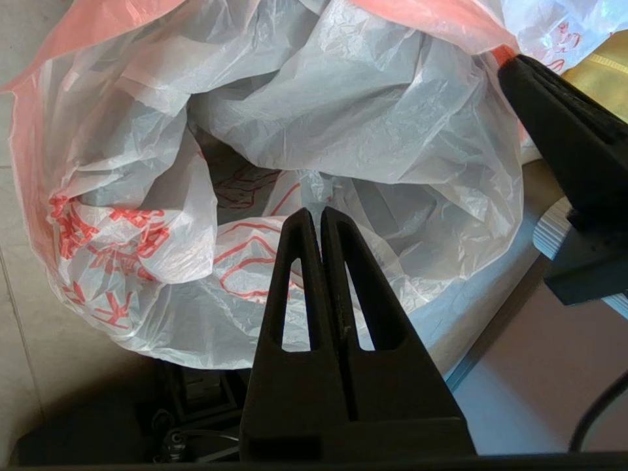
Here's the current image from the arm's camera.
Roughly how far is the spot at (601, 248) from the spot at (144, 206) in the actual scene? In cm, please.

18.8

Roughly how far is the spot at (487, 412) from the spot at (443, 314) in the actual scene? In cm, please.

52.6

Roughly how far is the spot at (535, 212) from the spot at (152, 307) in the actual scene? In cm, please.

71.7

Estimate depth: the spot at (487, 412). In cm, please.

137.8

